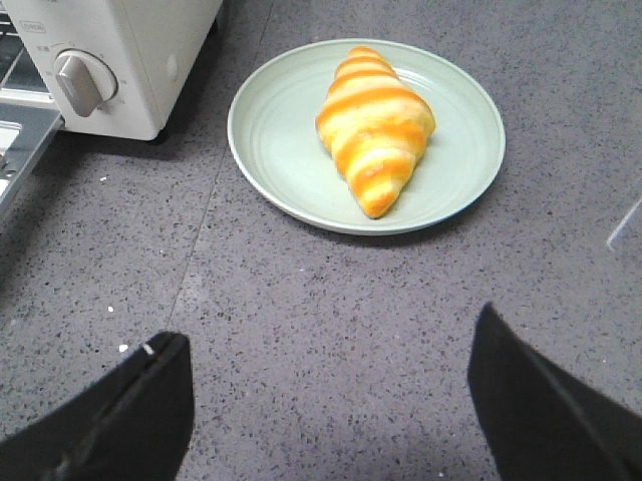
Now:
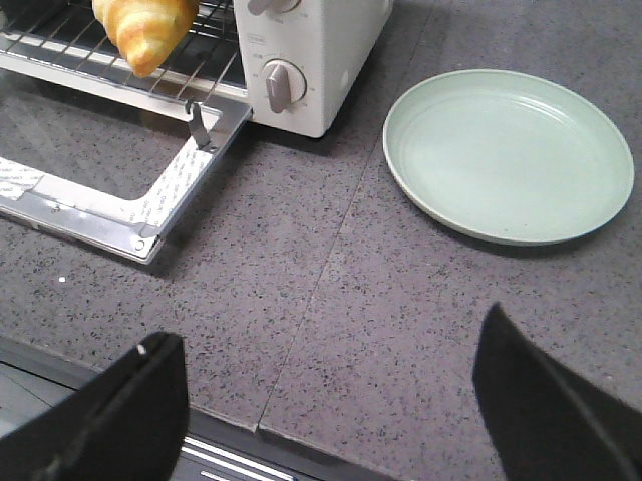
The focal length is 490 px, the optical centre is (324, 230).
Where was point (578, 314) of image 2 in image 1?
[470, 297]
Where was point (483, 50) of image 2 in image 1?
[340, 19]
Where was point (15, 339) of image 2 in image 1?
out of view
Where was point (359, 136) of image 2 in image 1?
[210, 131]
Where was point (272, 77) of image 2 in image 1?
[62, 72]
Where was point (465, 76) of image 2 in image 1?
[320, 49]
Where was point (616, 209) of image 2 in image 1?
[493, 175]
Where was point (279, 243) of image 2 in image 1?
[118, 276]
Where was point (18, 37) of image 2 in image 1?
out of view
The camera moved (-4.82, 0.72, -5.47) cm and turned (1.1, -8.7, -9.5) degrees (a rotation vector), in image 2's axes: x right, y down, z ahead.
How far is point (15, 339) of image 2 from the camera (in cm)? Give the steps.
Same point in image 1: out of view, so can't triangulate
Estimated depth ≈ 32.7 cm
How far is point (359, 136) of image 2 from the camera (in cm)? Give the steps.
Same point in image 1: (210, 131)
Lens distortion: small
Corrected for the turn = (210, 131) rotated by (-1.1, 8.7, 9.5) degrees = (303, 132)
Parallax in x = 303 - 359 = -56 px
Pixels from centre = 303 - 324 = -21 px
Depth = (focal length × move right - pixels from centre × move ahead) / parallax = (490 × (-4.82) - (-21) × (-5.47)) / (-56) = (-2361.8 - 114.87) / (-56) = -2476.67 / (-56) = 44.2 cm
